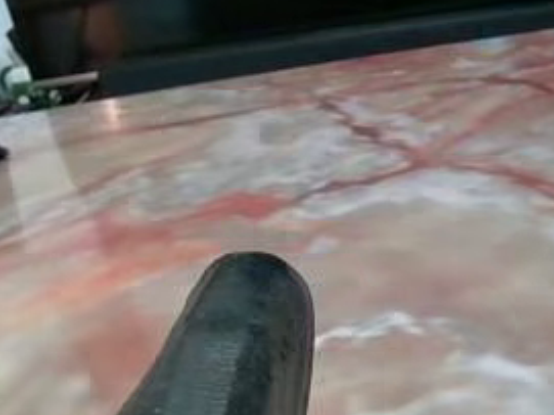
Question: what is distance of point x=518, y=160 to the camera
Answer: 48.0 centimeters or so.

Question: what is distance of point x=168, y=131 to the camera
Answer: 70.6 centimeters or so.

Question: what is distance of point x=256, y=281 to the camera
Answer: 9.3 centimeters or so.

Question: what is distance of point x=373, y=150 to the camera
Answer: 55.3 centimeters or so.

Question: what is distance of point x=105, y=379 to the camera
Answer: 35.7 centimeters or so.

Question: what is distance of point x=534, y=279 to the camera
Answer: 35.2 centimeters or so.

